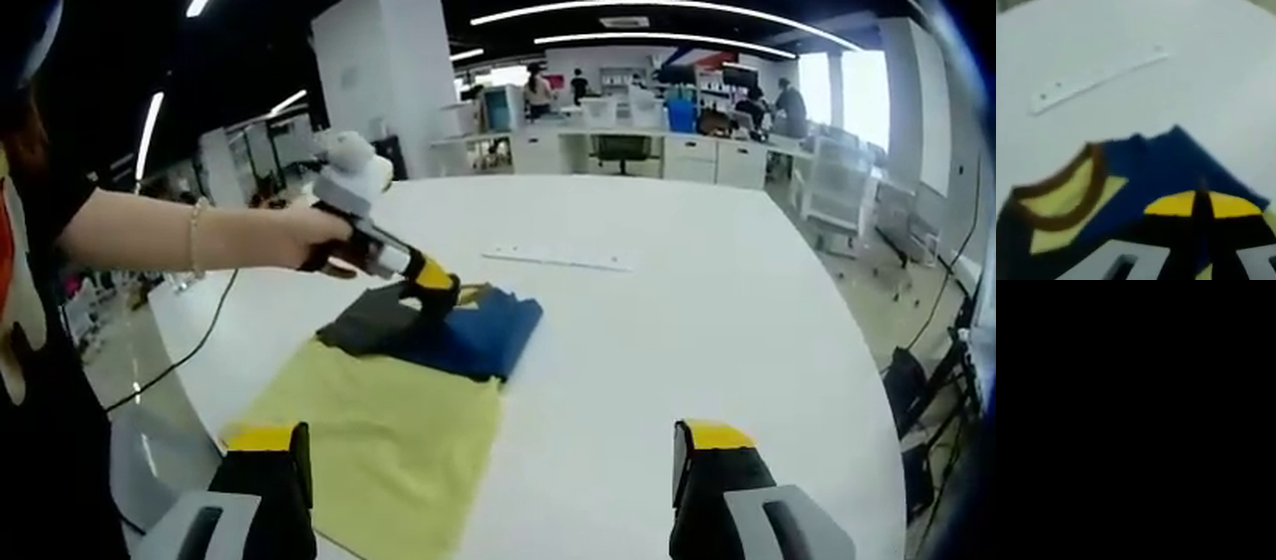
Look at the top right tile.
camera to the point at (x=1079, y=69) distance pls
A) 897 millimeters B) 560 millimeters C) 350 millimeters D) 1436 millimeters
C
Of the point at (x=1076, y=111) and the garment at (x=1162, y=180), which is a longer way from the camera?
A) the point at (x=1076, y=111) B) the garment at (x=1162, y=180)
A
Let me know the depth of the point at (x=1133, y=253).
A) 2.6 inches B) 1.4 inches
A
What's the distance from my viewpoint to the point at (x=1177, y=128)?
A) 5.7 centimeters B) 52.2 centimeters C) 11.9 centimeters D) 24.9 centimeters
D
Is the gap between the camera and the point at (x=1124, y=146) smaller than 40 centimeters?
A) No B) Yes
B
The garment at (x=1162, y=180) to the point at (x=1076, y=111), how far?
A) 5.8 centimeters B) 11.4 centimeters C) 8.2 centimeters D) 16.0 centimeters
D
